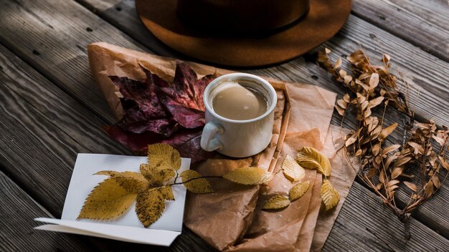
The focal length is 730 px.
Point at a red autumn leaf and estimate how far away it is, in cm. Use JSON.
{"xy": [163, 112], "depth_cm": 86.9}
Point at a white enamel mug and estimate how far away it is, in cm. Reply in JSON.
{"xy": [235, 129], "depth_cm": 79.9}
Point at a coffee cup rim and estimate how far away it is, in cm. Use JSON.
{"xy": [242, 78], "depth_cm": 84.8}
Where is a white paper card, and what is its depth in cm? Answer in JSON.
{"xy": [128, 217], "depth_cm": 78.8}
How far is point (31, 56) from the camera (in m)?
0.974
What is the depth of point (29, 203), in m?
0.813
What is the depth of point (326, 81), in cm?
95.5
